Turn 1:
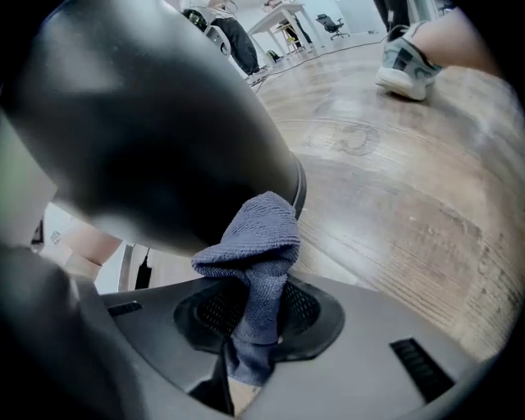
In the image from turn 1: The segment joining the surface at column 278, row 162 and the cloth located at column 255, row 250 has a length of 0.08 m.
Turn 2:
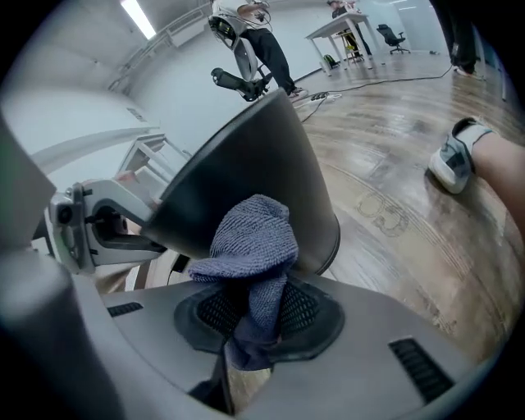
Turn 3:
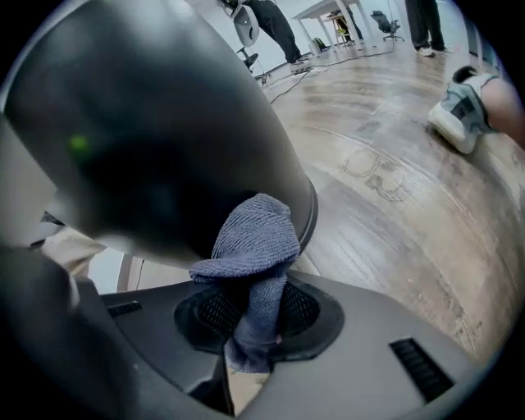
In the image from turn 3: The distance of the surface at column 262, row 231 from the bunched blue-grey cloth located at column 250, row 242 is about 0.01 m.
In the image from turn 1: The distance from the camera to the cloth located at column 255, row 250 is 0.06 m.
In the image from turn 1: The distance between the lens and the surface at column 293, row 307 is 0.07 m.
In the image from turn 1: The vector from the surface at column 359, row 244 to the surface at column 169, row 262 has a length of 0.41 m.
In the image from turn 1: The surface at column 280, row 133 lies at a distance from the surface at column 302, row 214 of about 0.19 m.
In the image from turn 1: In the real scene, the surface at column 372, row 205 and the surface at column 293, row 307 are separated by 0.11 m, point to point.
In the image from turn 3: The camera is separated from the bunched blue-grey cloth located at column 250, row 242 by 0.08 m.
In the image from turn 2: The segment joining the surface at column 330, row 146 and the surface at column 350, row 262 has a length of 0.38 m.
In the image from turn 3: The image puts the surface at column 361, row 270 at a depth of 0.10 m.
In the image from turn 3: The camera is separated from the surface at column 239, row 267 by 0.07 m.
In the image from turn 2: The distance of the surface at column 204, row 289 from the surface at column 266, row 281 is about 0.04 m.
